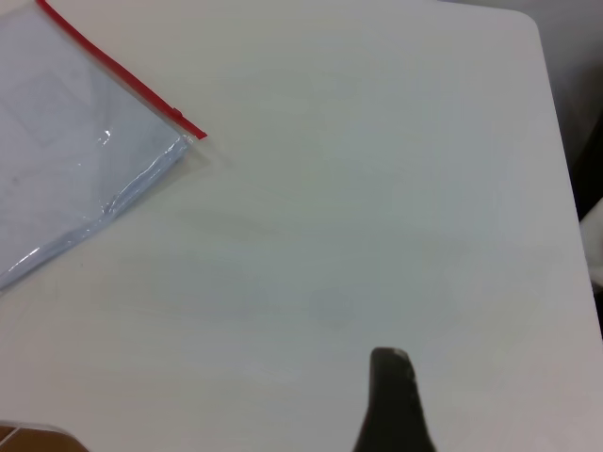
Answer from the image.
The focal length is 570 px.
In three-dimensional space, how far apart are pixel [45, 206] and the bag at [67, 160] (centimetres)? roughly 5.4 centimetres
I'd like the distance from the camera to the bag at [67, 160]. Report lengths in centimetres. roughly 56.3 centimetres
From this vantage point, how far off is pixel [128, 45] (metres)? roughly 0.649 metres
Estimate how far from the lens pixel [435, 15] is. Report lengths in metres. roughly 0.709 metres
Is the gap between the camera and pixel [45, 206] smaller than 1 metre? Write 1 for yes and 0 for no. 1
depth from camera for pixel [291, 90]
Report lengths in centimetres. roughly 63.0 centimetres
